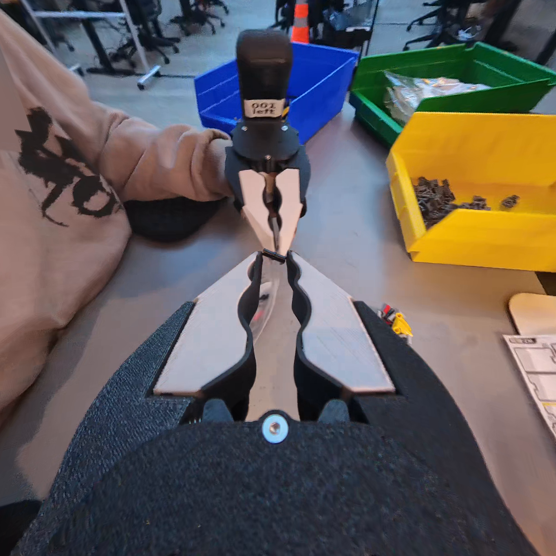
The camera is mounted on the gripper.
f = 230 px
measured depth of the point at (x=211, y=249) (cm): 34
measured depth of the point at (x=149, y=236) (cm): 34
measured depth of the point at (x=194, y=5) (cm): 370
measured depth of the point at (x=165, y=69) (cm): 269
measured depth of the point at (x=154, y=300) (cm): 30
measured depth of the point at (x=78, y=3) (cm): 238
